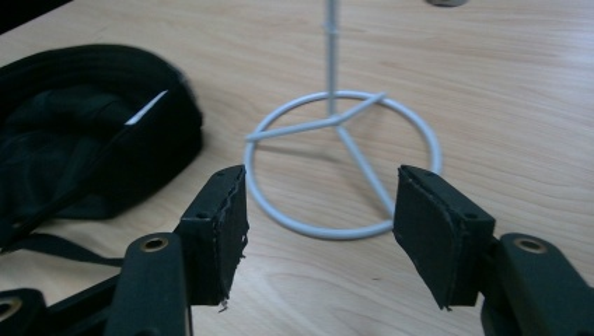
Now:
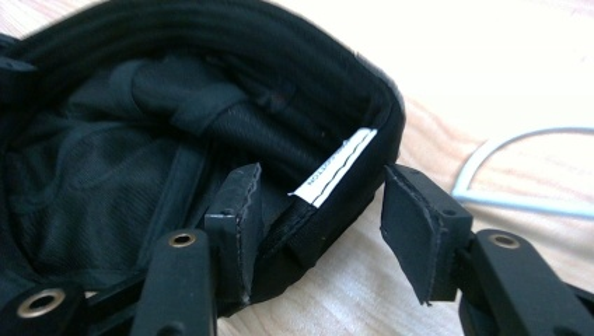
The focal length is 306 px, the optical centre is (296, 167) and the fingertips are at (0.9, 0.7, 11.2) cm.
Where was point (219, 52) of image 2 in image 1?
[109, 82]
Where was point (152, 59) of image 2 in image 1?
[63, 89]
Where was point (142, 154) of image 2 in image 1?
[54, 143]
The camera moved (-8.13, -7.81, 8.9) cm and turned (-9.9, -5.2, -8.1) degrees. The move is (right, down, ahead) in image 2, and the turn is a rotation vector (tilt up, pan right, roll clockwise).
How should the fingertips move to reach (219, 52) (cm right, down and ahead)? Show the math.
Match in image 1: (109, 82)
Lens distortion: small
Corrected for the turn = (109, 82) rotated by (9.9, 5.2, 8.1) degrees = (151, 3)
Shift in x = 151 - 219 = -68 px
Pixels from centre = 151 - 296 = -145 px
Depth = (focal length * move right - pixels from centre * move ahead) / shift = (306 * (-8.13) - (-145) * 8.9) / (-68) = (-2487.78 - (-1290.5)) / (-68) = -1197.28 / (-68) = 17.6 cm
Right of the camera = (x - centre x) * depth / focal length = (219 - 296) * 17.6 / 306 = -4.4 cm
Down from the camera = (y - centre y) * depth / focal length = (52 - 167) * 17.6 / 306 = -6.6 cm
From the fingertips = (right, down, depth) - fingertips = (-4.4, -6.6, 17.6) - (0.9, 0.7, 11.2) = (-5.3, -7.3, 6.4) cm
Between the fingers? no
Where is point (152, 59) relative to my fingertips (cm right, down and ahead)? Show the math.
Match in image 1: (63, 89)
Lens distortion: small
Corrected for the turn = (63, 89) rotated by (9.9, 5.2, 8.1) degrees = (107, 5)
Shift in y = 5 - 59 = -54 px
Pixels from centre = 5 - 167 = -162 px
Depth = (focal length * move down - pixels from centre * move ahead) / shift = (306 * (-7.81) - (-162) * 8.9) / (-54) = (-2389.86 - (-1441.8)) / (-54) = -948.06 / (-54) = 17.6 cm
Right of the camera = (x - centre x) * depth / focal length = (152 - 296) * 17.6 / 306 = -8.3 cm
Down from the camera = (y - centre y) * depth / focal length = (59 - 167) * 17.6 / 306 = -6.2 cm
From the fingertips = (right, down, depth) - fingertips = (-8.3, -6.2, 17.6) - (0.9, 0.7, 11.2) = (-9.2, -6.9, 6.4) cm
Between the fingers? no
